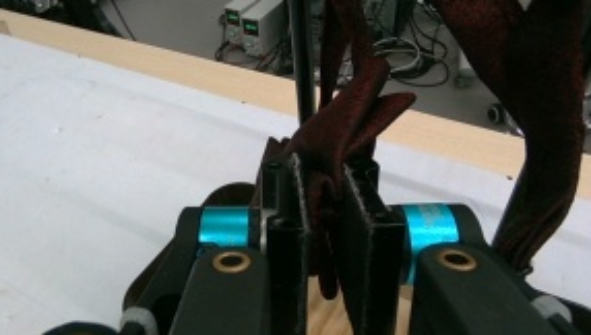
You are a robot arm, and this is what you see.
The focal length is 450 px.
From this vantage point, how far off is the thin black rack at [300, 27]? In camera coordinates, the thin black rack at [300, 27] has a depth of 0.166 m.
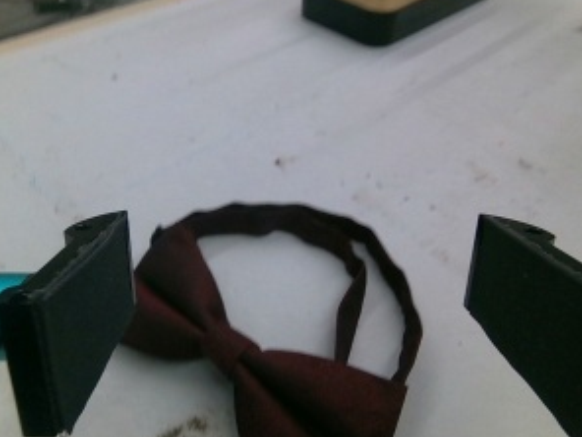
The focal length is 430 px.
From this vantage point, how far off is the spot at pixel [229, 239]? In camera coordinates, the spot at pixel [229, 239] has a depth of 0.212 m.
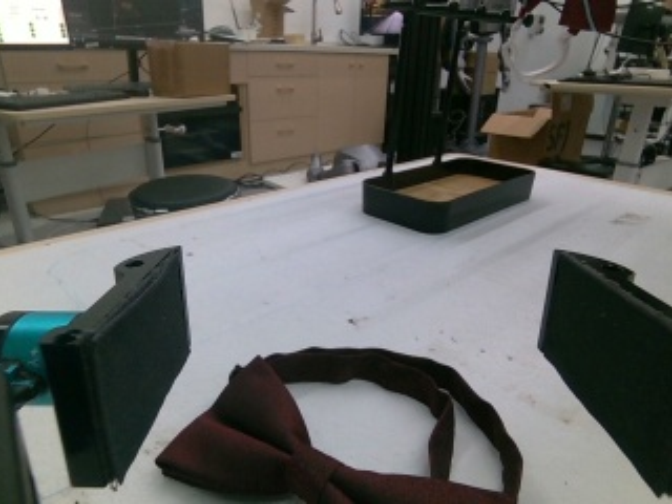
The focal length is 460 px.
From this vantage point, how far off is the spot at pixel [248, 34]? In camera coordinates, the spot at pixel [248, 34] has a depth of 2.868 m.
